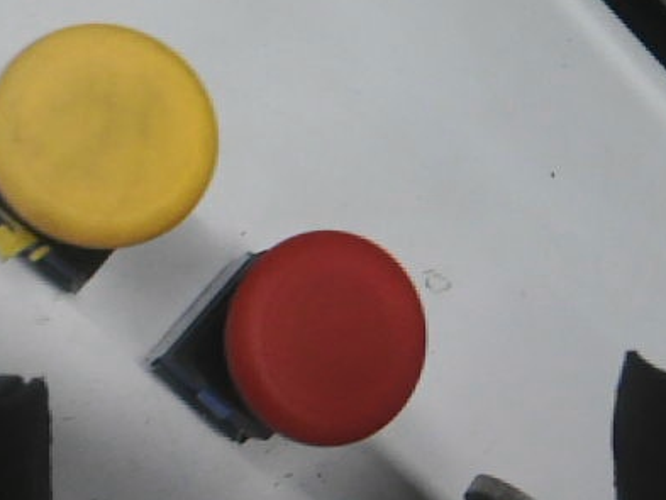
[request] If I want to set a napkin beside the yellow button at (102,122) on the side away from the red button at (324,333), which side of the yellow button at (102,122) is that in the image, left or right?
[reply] left
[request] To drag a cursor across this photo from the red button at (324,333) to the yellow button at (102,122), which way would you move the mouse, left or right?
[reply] left
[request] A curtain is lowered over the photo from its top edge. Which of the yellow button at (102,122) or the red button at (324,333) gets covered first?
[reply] the yellow button
